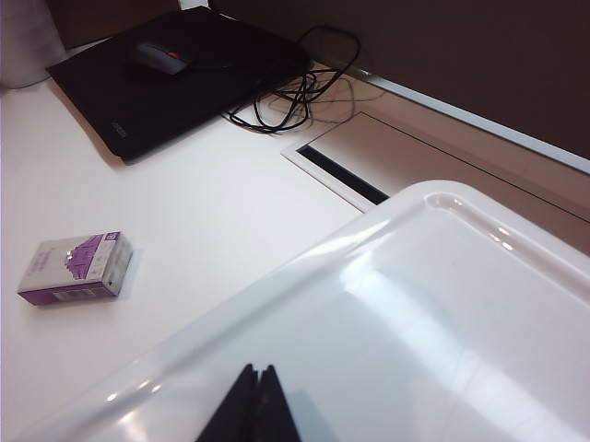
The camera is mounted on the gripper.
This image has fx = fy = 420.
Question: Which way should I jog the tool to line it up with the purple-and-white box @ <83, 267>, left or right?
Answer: left

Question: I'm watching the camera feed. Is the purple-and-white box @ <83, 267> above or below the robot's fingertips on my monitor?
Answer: above

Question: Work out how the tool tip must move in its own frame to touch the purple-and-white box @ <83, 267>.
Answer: left 6.7 inches; down 5.1 inches; forward 8.0 inches

